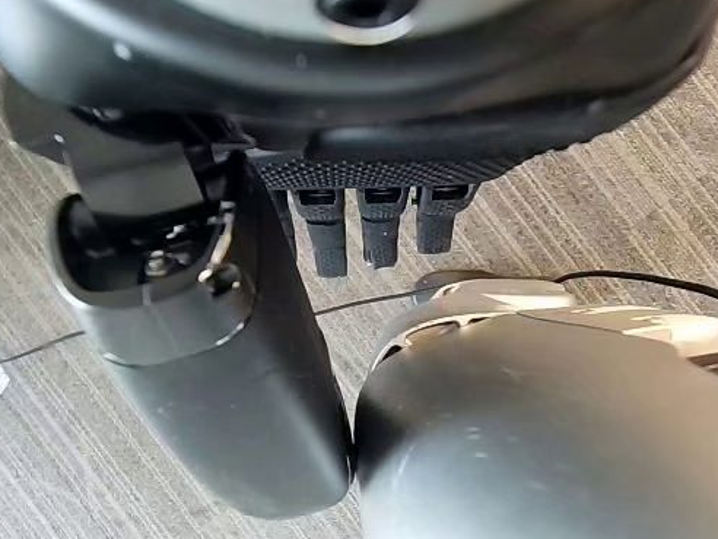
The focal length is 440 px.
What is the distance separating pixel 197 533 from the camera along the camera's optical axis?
668mm

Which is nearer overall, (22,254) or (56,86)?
(56,86)

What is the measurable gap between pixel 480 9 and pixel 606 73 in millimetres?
21

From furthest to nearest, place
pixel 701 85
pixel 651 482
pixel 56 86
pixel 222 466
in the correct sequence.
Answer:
pixel 701 85
pixel 651 482
pixel 222 466
pixel 56 86

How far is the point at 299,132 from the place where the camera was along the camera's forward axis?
0.060 meters

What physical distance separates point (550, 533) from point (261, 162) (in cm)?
11.7

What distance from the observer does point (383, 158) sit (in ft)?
0.228

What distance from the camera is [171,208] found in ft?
0.213

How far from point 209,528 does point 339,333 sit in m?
0.386

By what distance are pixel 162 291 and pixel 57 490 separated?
87.5 centimetres

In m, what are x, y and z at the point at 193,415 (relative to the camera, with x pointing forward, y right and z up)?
(0.079, -0.031, -0.028)

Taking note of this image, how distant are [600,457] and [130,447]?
2.409 feet

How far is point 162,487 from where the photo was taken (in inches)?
26.35

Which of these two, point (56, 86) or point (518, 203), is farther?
point (518, 203)

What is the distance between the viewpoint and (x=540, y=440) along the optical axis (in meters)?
0.139

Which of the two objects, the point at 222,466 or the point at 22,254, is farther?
the point at 22,254

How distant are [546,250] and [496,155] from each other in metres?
0.587

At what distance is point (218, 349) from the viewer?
2.78 inches

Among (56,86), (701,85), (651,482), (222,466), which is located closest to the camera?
(56,86)

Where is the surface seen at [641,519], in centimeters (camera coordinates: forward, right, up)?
(10.9, 7.0, -6.2)

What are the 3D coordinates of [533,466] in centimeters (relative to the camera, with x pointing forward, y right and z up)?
(13.2, 5.2, -5.9)

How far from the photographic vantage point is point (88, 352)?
66.6 centimetres

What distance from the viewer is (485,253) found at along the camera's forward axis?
61.7cm
